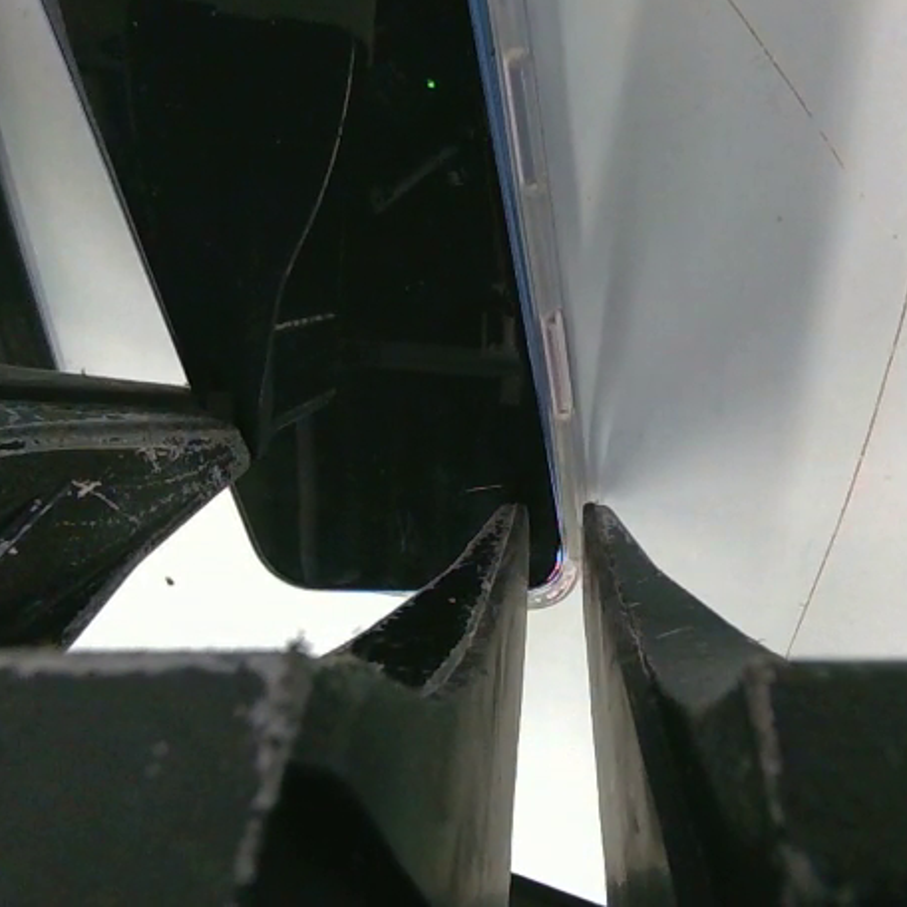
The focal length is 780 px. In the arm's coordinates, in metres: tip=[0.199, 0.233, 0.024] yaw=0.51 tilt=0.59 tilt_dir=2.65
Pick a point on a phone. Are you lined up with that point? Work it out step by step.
Phone: at (305, 130)
Going straight down, the gripper lands at: (550, 502)
Gap right in the picture ≈ -0.038 m
Gap up in the picture ≈ 0.068 m
Picture right, in the arm's axes = (cos(yaw), sin(yaw)) = (cos(0.51), sin(0.51)) = (0.873, 0.488)
Picture up, in the arm's axes = (-sin(yaw), cos(yaw)) = (-0.488, 0.873)
Move = gap right × picture right + gap up × picture up = -0.038 × (0.873, 0.488) + 0.068 × (-0.488, 0.873) = (-0.066, 0.041) m
New position = tip + move = (0.199, 0.233) + (-0.066, 0.041) = (0.133, 0.274) m
Distance to move = √((-0.066)² + 0.041²) = 0.078 m
Lined up (within 0.02 m)? 0.078 ≥ 0.02, so no
